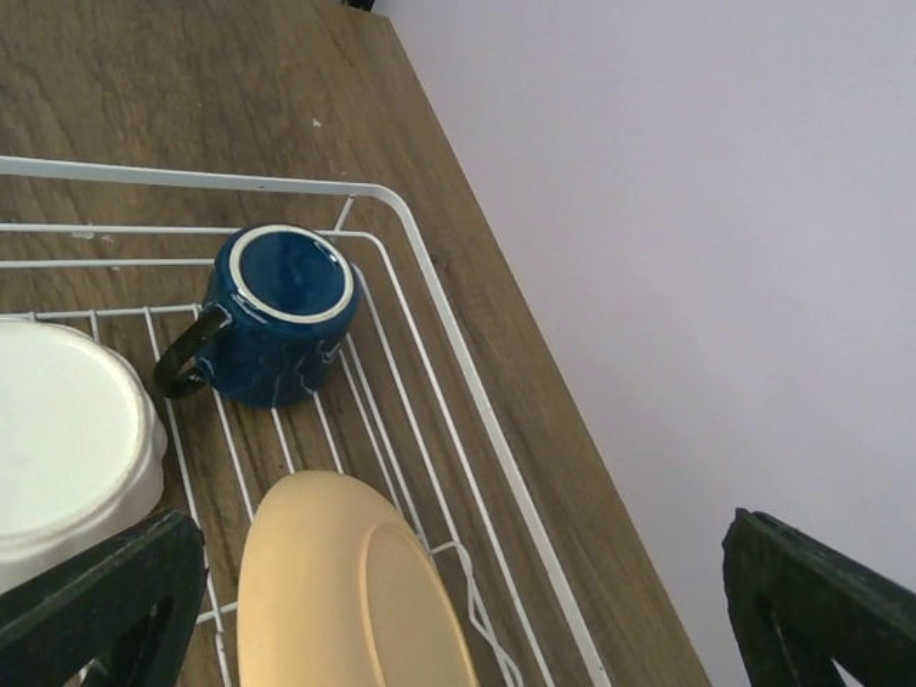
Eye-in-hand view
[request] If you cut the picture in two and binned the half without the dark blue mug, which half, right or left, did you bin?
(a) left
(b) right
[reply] (b) right
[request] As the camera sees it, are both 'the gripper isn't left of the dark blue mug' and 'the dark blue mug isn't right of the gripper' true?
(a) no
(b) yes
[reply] (b) yes
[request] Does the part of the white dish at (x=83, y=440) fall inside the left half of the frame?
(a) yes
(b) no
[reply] (a) yes
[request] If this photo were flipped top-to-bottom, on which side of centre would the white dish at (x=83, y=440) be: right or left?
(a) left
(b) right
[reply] (a) left
